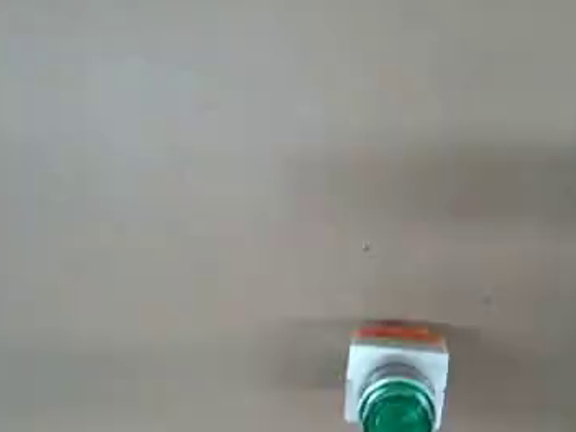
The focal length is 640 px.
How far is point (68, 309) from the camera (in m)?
0.275
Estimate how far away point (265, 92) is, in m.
0.253
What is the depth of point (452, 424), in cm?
28.7
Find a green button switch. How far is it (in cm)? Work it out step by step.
Position in the image: (396, 411)
Edges: (361, 418), (434, 418)
Size in pixels = 434 − 361 = 73 px
Physical size ≈ 2.4 cm
Distance from the camera = focal length × physical size / size in pixels = 640 × 2.4 / 73 = 21.0 cm
